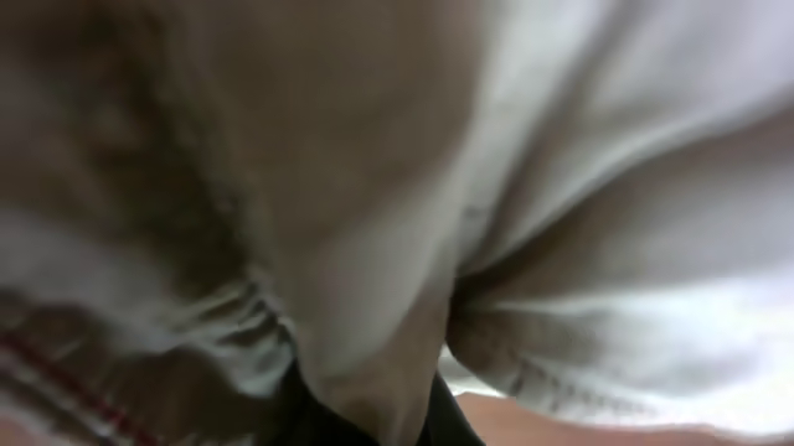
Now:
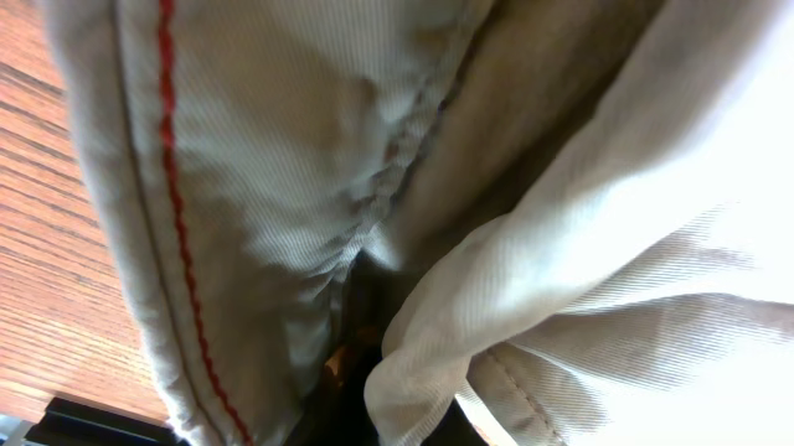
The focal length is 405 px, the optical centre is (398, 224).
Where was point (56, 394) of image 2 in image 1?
out of view
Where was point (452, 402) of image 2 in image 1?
on the gripper
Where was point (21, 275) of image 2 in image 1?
out of view
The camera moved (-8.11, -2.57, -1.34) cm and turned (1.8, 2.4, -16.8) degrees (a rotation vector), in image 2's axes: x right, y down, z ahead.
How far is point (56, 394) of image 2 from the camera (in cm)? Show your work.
Same point in image 1: out of view, so can't triangulate
Estimated depth ≈ 19.2 cm
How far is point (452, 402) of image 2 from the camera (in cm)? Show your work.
Same point in image 1: it moves with the camera, so can't triangulate
Estimated depth ≈ 6.7 cm
